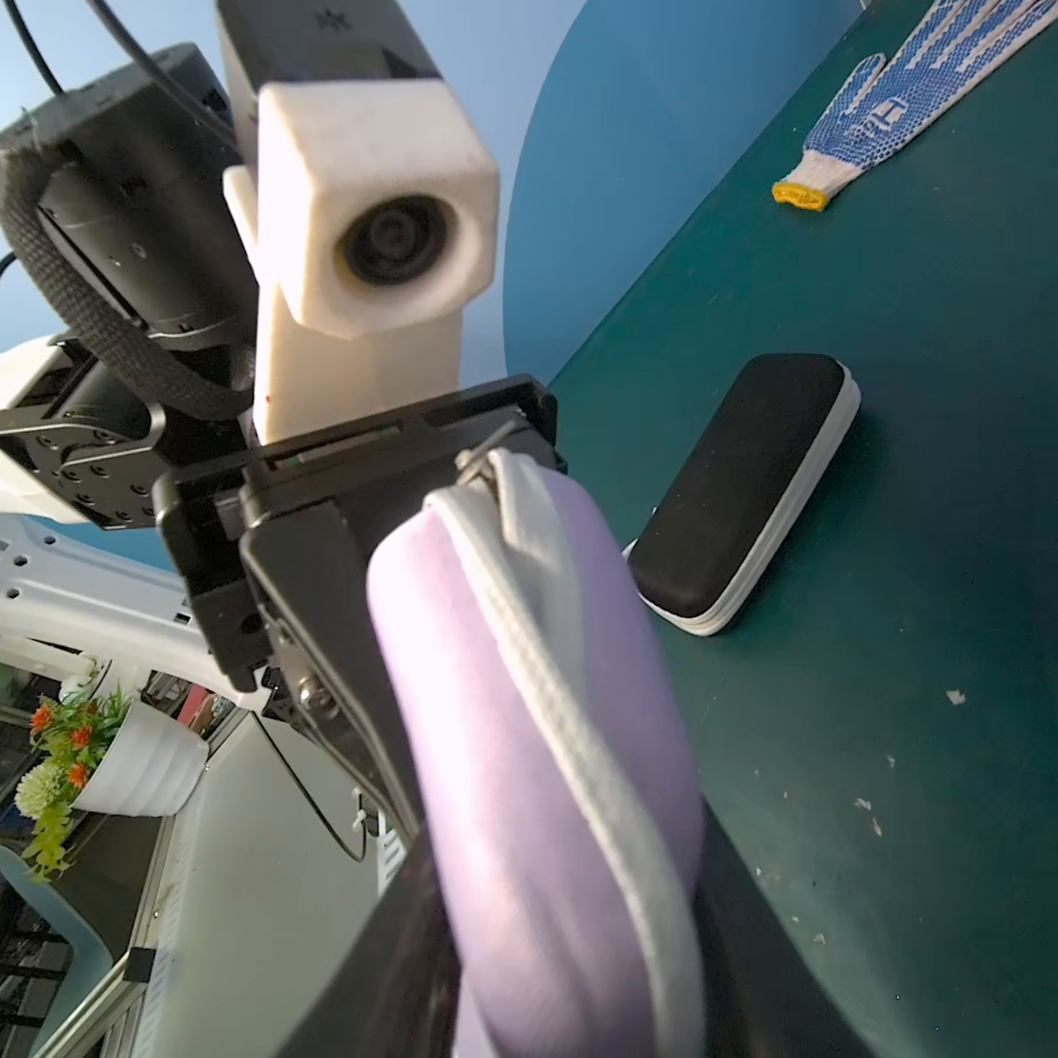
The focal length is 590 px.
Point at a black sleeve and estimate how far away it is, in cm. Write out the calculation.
Location: (734, 495)
Endpoints: (662, 616), (825, 355)
Size in pixels = √((825 − 662)² + (616 − 355)²) = 308 px
Real size ≈ 17.7 cm
Depth = focal length × real size ÷ size in pixels = 590 × 17.7 ÷ 308 = 33.9 cm
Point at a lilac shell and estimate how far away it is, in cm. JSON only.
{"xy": [516, 732], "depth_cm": 6.5}
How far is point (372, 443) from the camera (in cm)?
13.8
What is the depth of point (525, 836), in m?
0.061
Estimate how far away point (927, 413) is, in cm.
33.2
